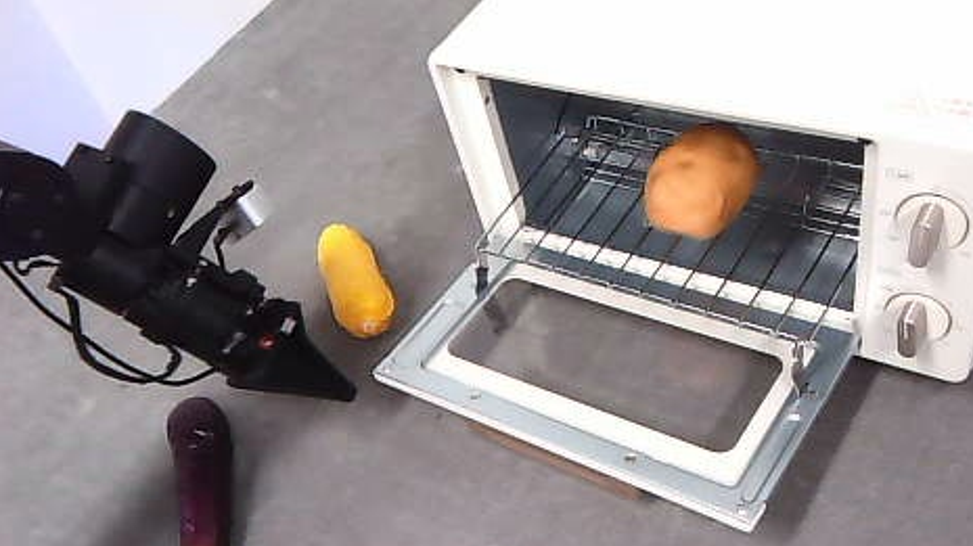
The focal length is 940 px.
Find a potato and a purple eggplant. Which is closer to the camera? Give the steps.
Potato: pixel (704, 180), depth ≈ 58.7 cm
Purple eggplant: pixel (201, 471), depth ≈ 67.3 cm
Comparison: 58.7 < 67.3
Closer: potato
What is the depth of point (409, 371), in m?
0.672
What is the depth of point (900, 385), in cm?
62.6
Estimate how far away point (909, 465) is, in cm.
58.9
